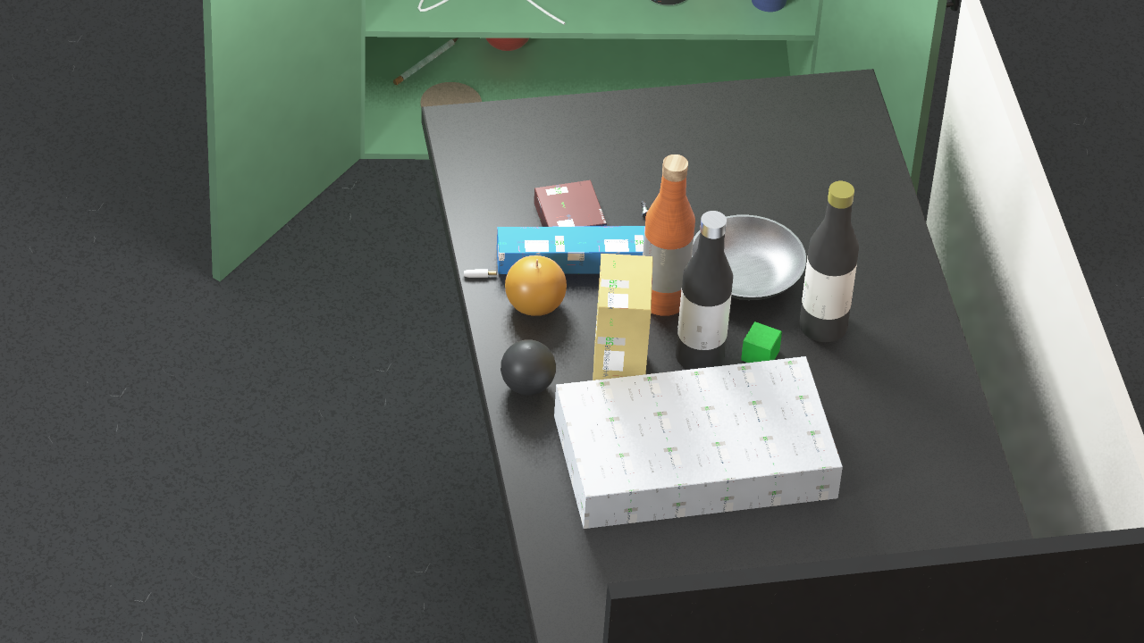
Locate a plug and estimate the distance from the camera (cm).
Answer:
(478, 273), 456.9 cm

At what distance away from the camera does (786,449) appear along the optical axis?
4.321 meters

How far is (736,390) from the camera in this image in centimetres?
438.4

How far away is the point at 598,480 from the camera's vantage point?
4275 millimetres

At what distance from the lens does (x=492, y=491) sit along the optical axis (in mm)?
5171

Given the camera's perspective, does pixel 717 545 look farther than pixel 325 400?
No

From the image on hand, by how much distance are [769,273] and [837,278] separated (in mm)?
170

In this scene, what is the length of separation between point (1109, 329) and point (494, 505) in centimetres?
97.9

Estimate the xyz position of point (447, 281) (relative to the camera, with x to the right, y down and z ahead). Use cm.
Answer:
(-18.4, -5.9, 545.5)

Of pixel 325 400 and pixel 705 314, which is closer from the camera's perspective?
pixel 705 314

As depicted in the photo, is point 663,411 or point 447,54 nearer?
point 663,411

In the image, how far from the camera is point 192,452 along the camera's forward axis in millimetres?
5197

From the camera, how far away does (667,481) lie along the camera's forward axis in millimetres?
4278

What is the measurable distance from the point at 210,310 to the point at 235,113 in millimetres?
322

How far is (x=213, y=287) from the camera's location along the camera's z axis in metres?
5.425

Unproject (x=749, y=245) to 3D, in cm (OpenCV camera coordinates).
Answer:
(22.2, -9.6, 462.7)

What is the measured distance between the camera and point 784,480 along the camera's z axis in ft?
14.123

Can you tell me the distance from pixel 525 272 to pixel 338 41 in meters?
1.012

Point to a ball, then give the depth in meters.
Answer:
[528,367], 4.394 meters
